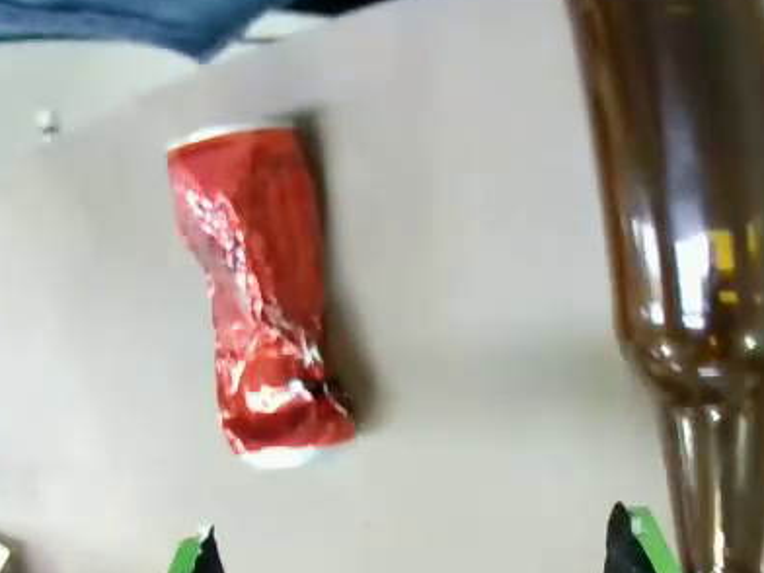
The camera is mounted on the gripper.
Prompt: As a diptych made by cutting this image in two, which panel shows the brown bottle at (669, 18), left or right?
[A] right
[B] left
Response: [A] right

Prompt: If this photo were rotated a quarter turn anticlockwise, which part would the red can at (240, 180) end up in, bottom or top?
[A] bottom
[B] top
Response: [A] bottom

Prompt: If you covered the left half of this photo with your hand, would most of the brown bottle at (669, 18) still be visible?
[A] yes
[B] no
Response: [A] yes

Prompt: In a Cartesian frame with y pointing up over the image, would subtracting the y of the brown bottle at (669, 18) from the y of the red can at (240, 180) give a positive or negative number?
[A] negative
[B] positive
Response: [A] negative

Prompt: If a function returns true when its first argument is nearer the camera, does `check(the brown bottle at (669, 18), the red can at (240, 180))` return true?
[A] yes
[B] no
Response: [A] yes

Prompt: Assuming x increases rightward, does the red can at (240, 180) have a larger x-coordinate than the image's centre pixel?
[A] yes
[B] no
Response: [B] no

